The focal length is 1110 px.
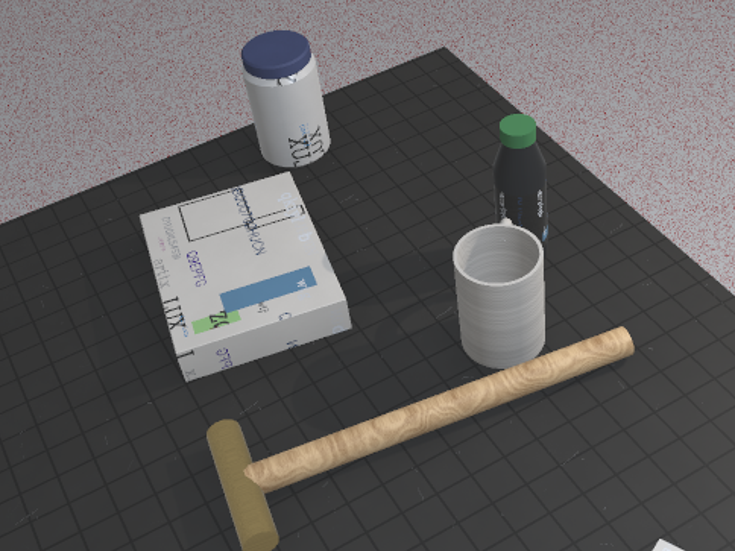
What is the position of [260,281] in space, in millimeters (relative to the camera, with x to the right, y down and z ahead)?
(-91, 5, 958)

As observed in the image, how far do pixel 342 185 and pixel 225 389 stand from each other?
0.265 metres

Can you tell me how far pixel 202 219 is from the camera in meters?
1.026

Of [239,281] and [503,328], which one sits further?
[239,281]

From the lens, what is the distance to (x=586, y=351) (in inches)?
34.31

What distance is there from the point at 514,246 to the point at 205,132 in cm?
146.1

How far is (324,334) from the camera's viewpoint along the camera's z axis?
949mm

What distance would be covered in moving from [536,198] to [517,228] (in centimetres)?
6.2

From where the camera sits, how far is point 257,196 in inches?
40.95

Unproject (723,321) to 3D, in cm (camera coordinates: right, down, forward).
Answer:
(29.5, 3.8, 90.7)

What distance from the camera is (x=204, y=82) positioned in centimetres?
239.1

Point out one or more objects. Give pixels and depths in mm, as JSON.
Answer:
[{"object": "box", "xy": [242, 275], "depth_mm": 966}, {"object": "hammer", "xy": [384, 431], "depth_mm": 843}, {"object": "bottle", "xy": [521, 178], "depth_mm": 910}, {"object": "mug", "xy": [506, 308], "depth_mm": 853}]

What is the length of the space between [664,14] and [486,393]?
1740 millimetres

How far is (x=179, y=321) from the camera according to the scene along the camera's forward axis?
93.6cm

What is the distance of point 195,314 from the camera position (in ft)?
3.080

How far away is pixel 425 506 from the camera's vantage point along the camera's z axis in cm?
81.9
